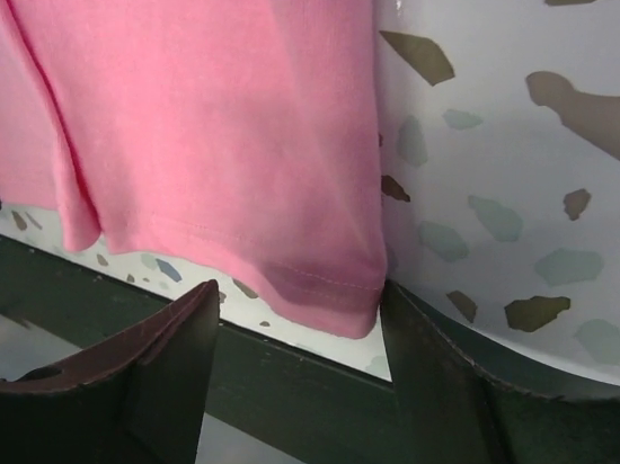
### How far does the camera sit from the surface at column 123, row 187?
That's 16.7 centimeters.

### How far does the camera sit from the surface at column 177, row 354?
That's 9.4 centimeters.

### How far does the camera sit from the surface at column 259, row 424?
That's 27.3 centimeters.

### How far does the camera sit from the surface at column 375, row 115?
That's 10.8 centimeters.

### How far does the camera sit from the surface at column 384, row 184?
That's 12.3 centimeters.

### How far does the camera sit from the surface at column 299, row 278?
That's 15.1 centimeters.

